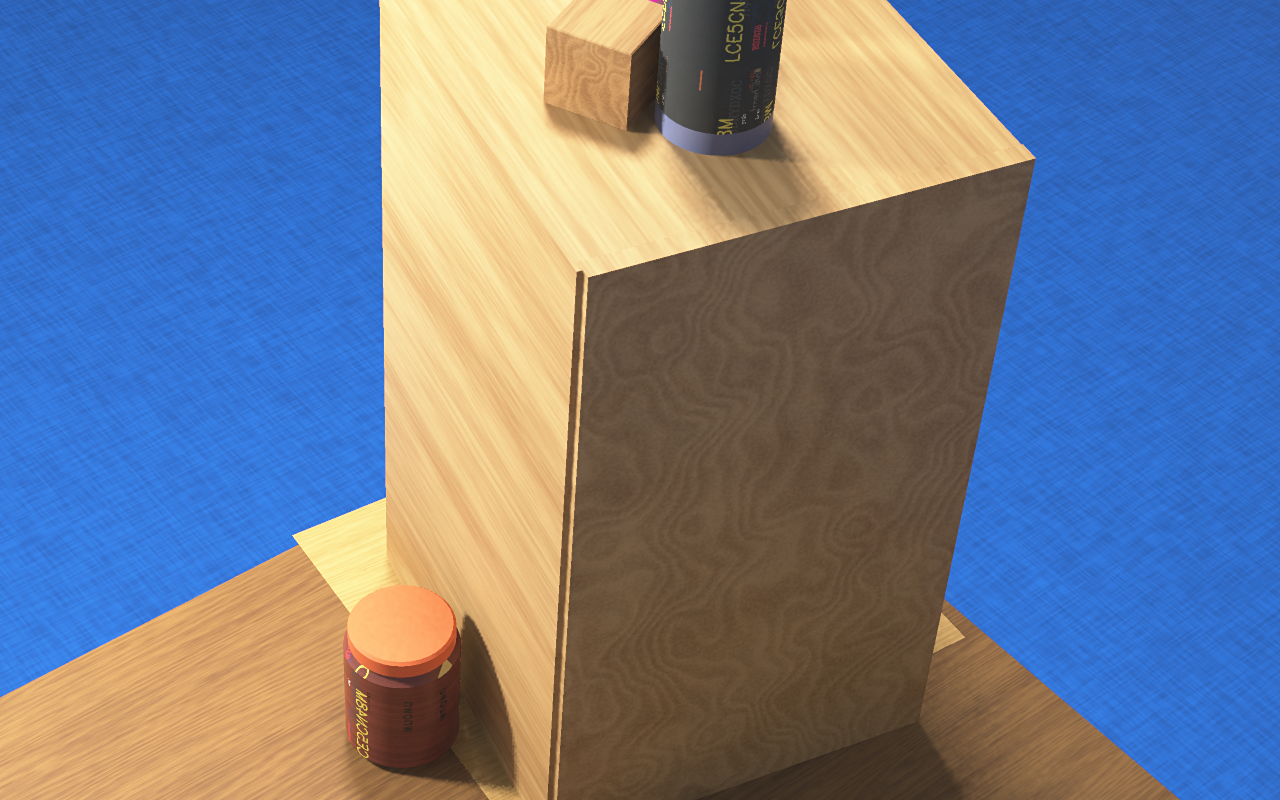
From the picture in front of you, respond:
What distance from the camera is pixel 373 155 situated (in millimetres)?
3616

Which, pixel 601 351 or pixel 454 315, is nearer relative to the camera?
pixel 601 351

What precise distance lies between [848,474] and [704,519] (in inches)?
3.89

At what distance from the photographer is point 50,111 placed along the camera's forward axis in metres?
3.646

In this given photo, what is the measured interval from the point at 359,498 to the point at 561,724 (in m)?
1.558

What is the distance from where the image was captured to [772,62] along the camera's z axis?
4.587ft

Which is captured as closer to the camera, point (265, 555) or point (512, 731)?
point (512, 731)

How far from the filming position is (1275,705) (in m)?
2.959

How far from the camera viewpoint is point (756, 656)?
64.40 inches

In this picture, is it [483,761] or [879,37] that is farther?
[483,761]

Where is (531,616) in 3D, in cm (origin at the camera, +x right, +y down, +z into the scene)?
(-6.7, 13.4, 157.5)

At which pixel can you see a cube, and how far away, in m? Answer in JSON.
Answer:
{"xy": [604, 59], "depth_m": 1.409}

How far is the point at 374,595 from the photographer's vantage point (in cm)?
168.6

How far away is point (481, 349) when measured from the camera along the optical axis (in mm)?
1526

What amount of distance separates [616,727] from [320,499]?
1.543 meters

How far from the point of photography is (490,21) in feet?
4.941

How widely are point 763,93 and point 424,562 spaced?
0.509 m

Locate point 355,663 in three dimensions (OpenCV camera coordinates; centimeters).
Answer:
(-18.6, 17.3, 166.4)
